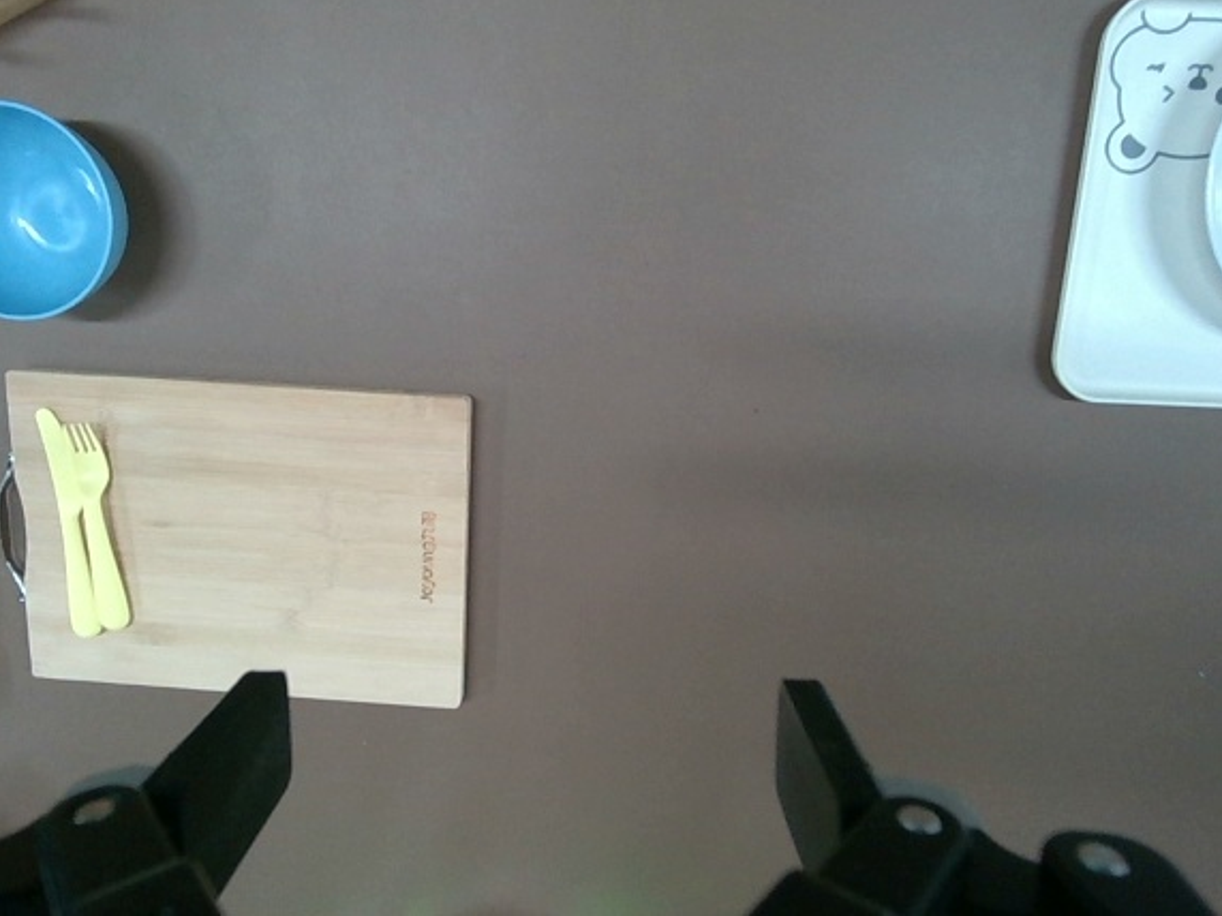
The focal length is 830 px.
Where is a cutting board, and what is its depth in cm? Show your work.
Location: (287, 521)
Edges: (26, 527), (464, 552)
Size in the image = sqrt((464 - 26)**2 + (552 - 527)**2) = 439 px
Physical size ~ 32.4 cm
Distance = focal length * physical size / size in the image = 830 * 32.4 / 439 = 61.3 cm
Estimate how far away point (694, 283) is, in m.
0.574
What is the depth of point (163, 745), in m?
0.647
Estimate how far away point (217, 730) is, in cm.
12.6
